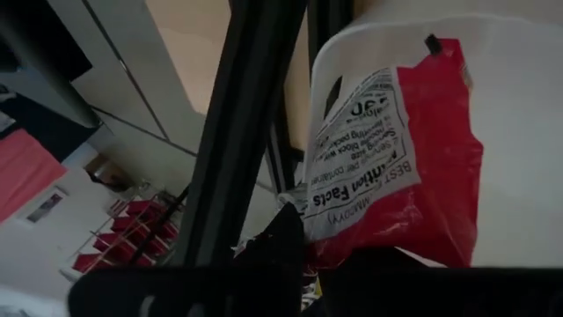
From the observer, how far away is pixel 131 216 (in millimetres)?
3743

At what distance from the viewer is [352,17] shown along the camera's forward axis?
16.7 centimetres

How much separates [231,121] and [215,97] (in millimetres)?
12

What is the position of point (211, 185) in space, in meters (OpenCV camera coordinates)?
(-0.029, 0.010, 0.116)

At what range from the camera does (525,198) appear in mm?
197

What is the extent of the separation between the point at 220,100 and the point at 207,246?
6.1 cm

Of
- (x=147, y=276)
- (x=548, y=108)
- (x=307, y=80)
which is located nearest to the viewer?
(x=147, y=276)

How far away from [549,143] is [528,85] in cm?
4.1

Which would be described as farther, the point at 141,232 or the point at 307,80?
the point at 141,232

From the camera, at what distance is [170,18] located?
260mm

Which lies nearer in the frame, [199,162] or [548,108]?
[199,162]

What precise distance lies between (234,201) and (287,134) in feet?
0.563

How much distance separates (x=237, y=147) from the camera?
11.2 cm

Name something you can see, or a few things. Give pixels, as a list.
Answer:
- red packet [396,167]

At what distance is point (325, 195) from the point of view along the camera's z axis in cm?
8.4

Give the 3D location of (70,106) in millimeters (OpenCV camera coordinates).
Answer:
(-276, -71, 365)

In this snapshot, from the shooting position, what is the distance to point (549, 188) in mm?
182

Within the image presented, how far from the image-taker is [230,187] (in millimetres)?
116
